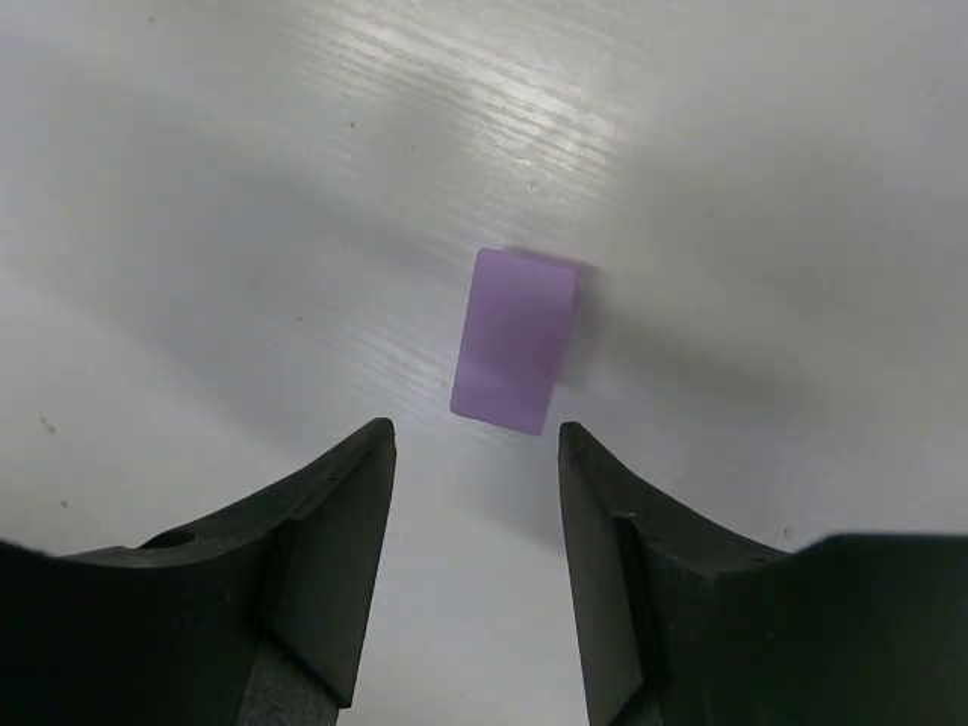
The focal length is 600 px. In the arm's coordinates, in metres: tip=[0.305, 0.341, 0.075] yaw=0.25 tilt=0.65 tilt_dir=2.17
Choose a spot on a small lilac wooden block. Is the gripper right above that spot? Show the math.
Small lilac wooden block: at (516, 339)
Going straight down, the gripper lands at: (506, 394)
Offset right in the picture ~ 0.003 m
Offset up in the picture ~ 0.018 m
Picture right, in the arm's axes = (cos(yaw), sin(yaw)) = (cos(0.25), sin(0.25)) = (0.969, 0.247)
Picture up, in the arm's axes = (-sin(yaw), cos(yaw)) = (-0.247, 0.969)
Move = offset right * picture right + offset up * picture up = 0.003 * (0.969, 0.247) + 0.018 * (-0.247, 0.969) = (-0.002, 0.018) m
Goal = tip + move = (0.305, 0.341) + (-0.002, 0.018) = (0.303, 0.359) m
Distance to move = sqrt((-0.002)**2 + 0.018**2) = 0.018 m
Lined up (within 0.02 m)? 0.018 < 0.02, so yes
